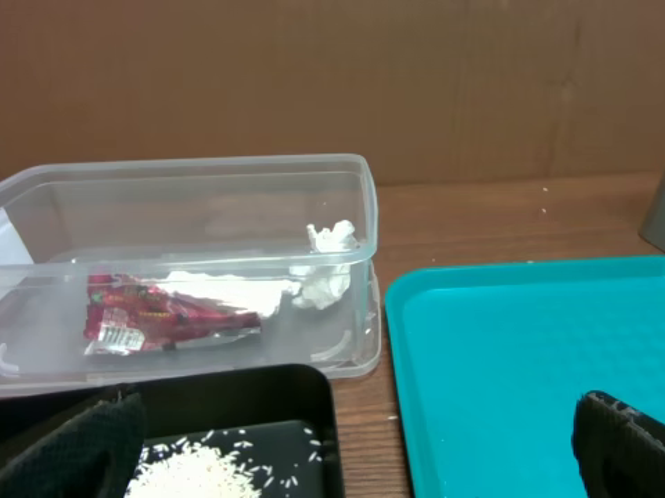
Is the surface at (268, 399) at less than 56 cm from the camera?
yes

